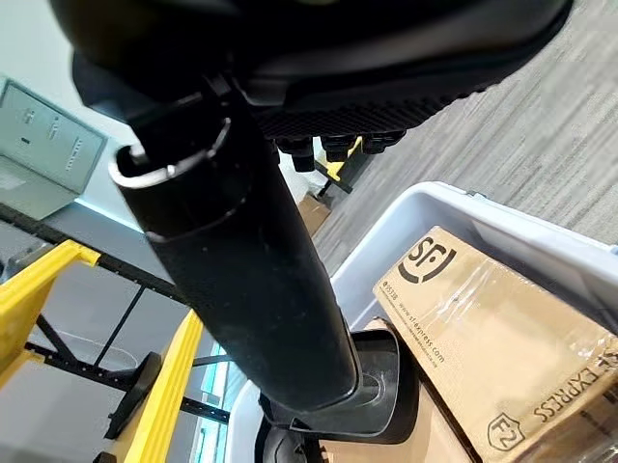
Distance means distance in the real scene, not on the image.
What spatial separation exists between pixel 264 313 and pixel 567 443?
23.4 centimetres

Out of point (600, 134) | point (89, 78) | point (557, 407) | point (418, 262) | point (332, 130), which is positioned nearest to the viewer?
point (89, 78)

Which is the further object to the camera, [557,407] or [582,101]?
[582,101]

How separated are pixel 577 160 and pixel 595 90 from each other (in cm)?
23.9

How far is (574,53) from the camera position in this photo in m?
0.933

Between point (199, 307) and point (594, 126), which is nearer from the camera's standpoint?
point (199, 307)

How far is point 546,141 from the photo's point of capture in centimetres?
88.5

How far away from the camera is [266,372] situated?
0.092m

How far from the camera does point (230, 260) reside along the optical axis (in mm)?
66

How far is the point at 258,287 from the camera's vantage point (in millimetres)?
73

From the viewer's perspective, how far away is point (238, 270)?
0.223 feet

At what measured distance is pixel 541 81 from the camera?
1.004 m

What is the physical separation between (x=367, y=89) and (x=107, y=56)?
4.1cm

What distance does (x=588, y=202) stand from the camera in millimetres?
711

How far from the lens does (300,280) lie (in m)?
0.080

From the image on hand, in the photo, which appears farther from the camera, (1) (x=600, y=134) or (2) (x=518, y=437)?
(1) (x=600, y=134)

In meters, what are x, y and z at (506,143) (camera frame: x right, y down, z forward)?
(0.683, -0.339, 1.013)

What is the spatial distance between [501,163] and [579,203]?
0.310 m

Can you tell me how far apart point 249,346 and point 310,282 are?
0.026 metres

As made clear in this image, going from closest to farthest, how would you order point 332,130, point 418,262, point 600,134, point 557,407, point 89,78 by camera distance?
point 89,78 → point 332,130 → point 557,407 → point 418,262 → point 600,134

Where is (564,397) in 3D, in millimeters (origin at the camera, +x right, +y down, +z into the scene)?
(162, 100, 184)

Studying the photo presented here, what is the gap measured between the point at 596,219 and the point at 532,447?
2.447 ft

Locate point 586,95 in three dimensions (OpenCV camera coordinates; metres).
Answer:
(0.807, -0.425, 0.839)
